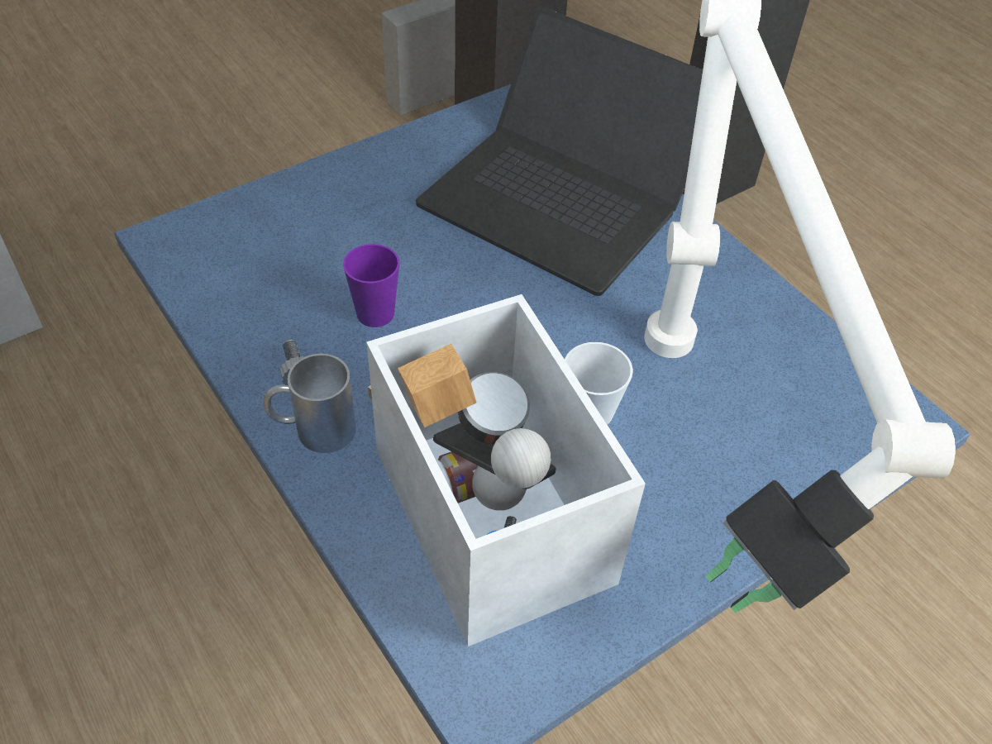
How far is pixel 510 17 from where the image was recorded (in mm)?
2417

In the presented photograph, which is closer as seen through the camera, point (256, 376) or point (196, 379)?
point (256, 376)

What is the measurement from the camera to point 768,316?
1520 millimetres

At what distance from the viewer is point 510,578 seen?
1079 mm

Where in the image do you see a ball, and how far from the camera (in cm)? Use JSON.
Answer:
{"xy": [521, 458], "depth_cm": 109.8}

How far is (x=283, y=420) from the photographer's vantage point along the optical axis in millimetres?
1325

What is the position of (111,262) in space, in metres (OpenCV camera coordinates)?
(-0.993, -0.283, 2.592)

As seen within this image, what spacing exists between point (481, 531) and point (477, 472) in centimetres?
9.3

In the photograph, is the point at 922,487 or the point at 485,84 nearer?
the point at 922,487

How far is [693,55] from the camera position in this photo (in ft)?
8.350

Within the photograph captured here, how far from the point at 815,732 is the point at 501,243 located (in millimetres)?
1087

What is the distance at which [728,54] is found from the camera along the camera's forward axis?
1.161m

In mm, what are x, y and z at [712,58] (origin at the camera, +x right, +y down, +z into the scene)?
(258, -374, 1197)

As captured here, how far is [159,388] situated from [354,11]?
167.5cm

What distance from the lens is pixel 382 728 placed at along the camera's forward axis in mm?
1842

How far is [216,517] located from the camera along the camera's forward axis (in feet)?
6.947

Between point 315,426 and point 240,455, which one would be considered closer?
point 315,426

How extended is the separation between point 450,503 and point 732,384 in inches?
22.35
